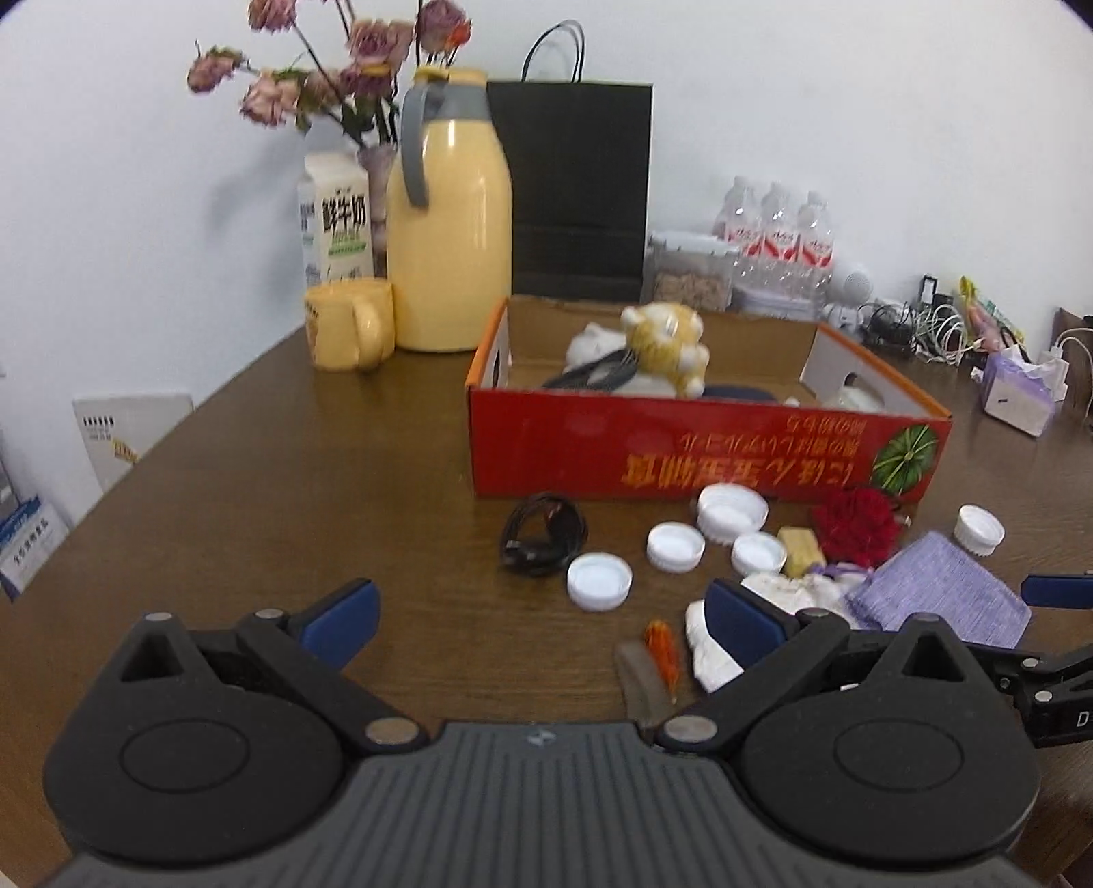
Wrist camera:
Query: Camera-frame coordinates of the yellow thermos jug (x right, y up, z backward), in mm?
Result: [-91, 231, -468]
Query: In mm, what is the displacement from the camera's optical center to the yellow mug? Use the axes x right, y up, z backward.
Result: [-187, 126, -459]
